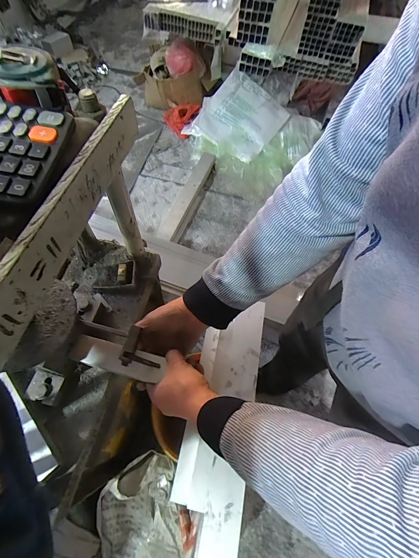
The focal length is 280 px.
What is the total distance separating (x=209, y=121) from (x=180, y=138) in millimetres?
215

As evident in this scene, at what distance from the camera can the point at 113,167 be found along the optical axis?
0.29 m

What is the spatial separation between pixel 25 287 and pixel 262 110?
193.4cm

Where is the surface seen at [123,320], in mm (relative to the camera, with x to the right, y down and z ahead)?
(-165, 79, 521)

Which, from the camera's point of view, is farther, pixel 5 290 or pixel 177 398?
pixel 177 398

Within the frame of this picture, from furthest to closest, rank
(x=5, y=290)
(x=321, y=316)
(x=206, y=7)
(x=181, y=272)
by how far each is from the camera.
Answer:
(x=206, y=7), (x=181, y=272), (x=321, y=316), (x=5, y=290)

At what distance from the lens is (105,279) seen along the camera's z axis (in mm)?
537

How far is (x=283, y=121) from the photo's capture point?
5.764 feet

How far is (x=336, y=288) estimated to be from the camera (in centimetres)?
38.9

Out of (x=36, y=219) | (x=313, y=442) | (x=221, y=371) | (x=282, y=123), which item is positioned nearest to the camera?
(x=36, y=219)

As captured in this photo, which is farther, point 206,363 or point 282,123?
point 282,123

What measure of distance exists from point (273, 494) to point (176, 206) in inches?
53.90

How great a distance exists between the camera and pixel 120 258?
1.859 feet

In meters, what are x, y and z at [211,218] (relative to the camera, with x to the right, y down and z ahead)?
(0.007, -0.334, 1.512)

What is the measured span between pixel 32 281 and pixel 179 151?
170.9 cm

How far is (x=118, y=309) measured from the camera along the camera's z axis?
1.714ft

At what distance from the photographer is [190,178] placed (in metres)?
1.56

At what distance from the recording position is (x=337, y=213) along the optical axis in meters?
0.32

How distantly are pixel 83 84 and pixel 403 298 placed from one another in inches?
94.76

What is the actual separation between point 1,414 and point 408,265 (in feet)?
1.03

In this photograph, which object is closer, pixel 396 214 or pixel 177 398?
pixel 396 214

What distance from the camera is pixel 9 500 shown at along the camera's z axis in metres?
0.17

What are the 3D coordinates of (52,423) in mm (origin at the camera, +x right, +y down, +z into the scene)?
(-251, 229, 437)
